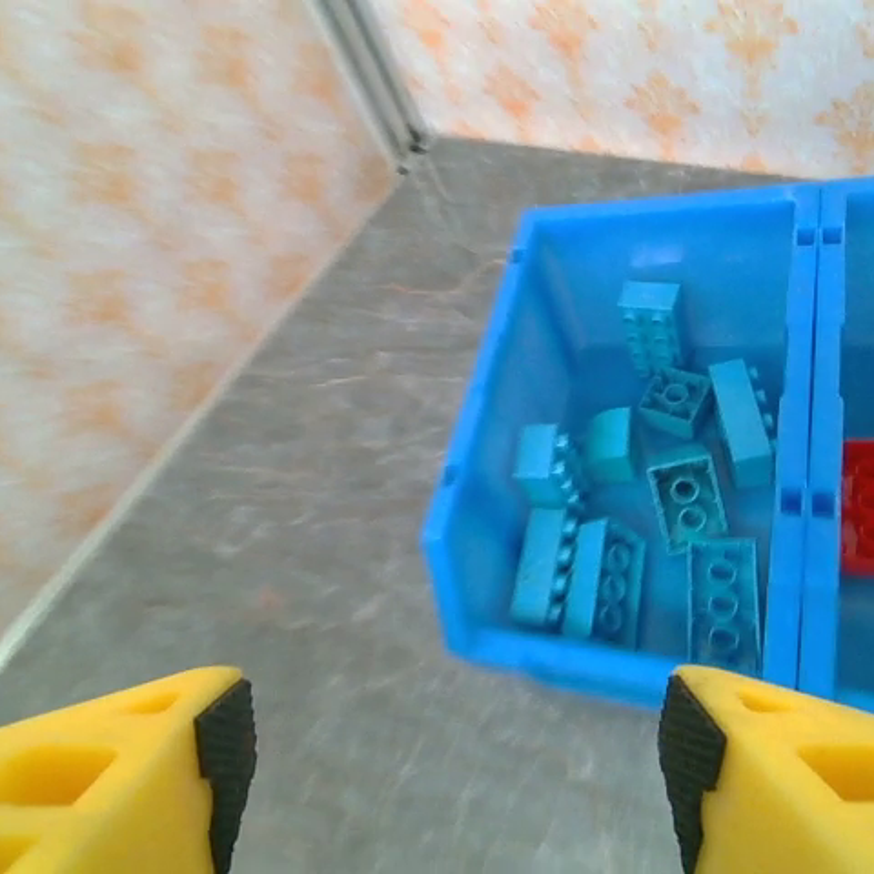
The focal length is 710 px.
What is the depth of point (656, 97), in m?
0.527
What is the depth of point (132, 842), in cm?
6.1
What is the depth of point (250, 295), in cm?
67.5
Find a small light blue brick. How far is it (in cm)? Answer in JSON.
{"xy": [676, 399], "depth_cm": 41.4}
